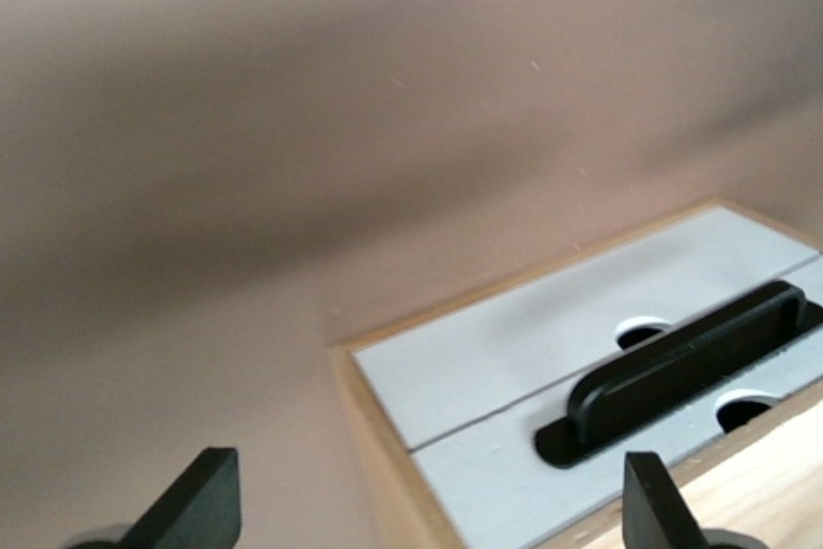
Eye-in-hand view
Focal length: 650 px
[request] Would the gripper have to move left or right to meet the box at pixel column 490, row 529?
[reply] Right
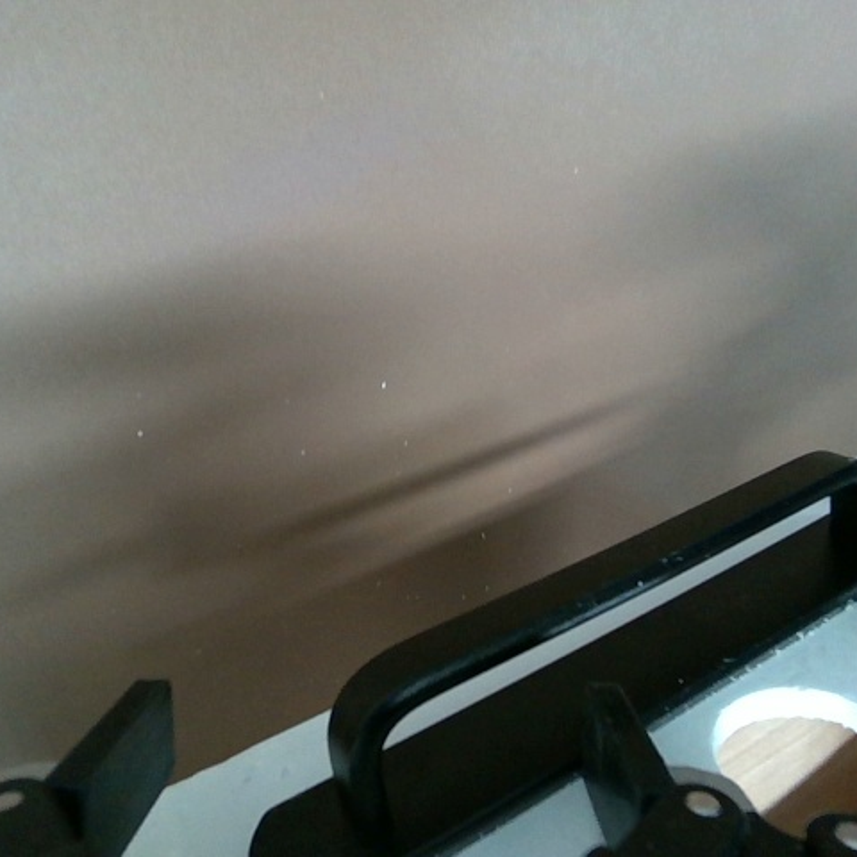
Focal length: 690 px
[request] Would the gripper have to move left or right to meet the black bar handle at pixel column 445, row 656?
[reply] Right
